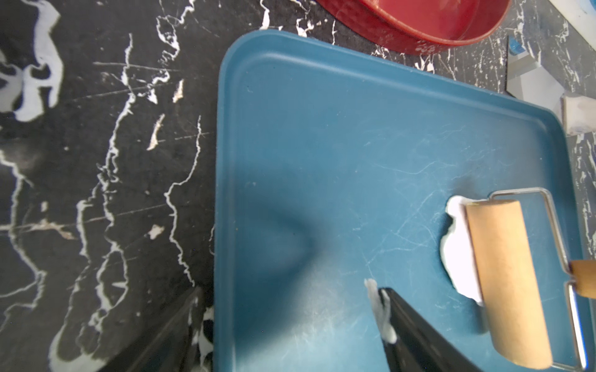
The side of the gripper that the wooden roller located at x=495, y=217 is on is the right.
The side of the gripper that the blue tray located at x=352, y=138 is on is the right.
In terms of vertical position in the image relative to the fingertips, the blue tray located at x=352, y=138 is further up.
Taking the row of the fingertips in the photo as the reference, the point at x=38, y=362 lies below it.
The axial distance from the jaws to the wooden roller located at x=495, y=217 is 56 mm.
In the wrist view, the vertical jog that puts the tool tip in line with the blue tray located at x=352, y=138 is 48 mm up.
